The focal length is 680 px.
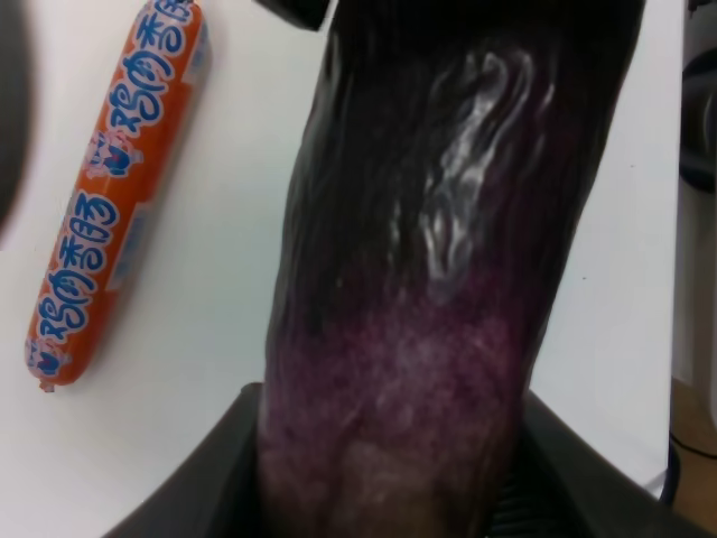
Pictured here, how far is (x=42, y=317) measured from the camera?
0.885ft

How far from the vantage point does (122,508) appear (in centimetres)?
31.3

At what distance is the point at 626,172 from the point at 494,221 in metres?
0.210

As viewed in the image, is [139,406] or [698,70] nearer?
[139,406]

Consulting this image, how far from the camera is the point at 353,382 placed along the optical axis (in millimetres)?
76

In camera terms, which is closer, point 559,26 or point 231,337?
point 559,26

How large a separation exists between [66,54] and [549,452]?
25.8cm

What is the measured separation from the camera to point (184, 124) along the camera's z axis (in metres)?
0.275

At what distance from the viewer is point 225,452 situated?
0.301 feet

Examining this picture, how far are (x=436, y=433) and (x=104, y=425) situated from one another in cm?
26.7

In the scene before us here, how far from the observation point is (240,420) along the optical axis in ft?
0.328

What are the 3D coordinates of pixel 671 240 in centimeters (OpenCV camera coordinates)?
(11.9, -1.2, 26.5)

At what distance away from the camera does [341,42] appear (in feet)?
0.257

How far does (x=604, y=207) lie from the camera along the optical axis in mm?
265

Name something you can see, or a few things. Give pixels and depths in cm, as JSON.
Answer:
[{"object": "red-orange printed sausage stick", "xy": [113, 191], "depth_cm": 25.5}, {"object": "white table", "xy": [201, 337], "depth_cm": 29.3}, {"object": "eggplant", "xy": [437, 223], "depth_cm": 7.3}]

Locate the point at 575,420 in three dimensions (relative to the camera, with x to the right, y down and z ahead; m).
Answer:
(0.088, 0.062, 0.283)

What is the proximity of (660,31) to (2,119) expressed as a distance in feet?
0.849

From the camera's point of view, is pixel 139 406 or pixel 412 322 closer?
pixel 412 322
